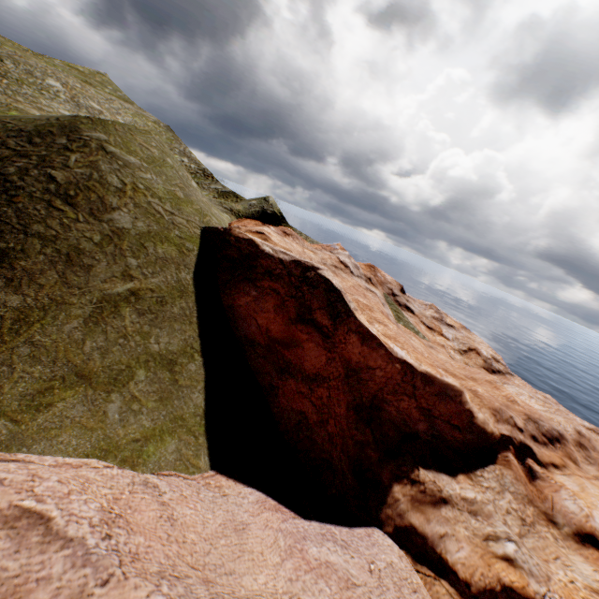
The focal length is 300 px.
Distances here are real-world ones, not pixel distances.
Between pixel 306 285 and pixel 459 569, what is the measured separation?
16357 mm

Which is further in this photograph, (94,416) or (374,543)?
(374,543)

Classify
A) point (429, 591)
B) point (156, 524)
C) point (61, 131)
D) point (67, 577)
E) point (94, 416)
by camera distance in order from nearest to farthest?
point (67, 577)
point (156, 524)
point (94, 416)
point (429, 591)
point (61, 131)

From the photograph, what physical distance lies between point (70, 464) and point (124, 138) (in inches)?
818

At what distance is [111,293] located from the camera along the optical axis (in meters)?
15.4

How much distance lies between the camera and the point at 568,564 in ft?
52.0

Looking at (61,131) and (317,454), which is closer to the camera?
(317,454)

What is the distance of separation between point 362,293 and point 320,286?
9.80m

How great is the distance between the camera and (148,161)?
845 inches

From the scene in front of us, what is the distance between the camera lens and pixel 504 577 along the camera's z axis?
14.0 meters

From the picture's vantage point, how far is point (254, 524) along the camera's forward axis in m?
12.4

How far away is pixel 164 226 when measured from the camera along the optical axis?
63.6ft

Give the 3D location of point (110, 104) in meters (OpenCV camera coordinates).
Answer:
(-29.34, -30.36, 46.59)

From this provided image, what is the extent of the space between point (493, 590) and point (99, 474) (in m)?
17.8

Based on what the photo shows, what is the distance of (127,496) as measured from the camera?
10852 mm

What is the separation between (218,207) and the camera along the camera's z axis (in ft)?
121

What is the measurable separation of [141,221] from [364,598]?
833 inches

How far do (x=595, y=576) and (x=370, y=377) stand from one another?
15195 millimetres

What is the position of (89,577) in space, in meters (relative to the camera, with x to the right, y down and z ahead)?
(-5.42, 7.19, 7.73)

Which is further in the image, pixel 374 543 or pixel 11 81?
pixel 11 81

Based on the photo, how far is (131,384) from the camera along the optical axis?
46.0 feet

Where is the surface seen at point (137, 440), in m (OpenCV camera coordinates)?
(-6.99, 6.06, 12.89)

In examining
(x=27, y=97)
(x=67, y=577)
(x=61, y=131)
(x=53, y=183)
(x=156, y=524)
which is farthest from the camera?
(x=27, y=97)
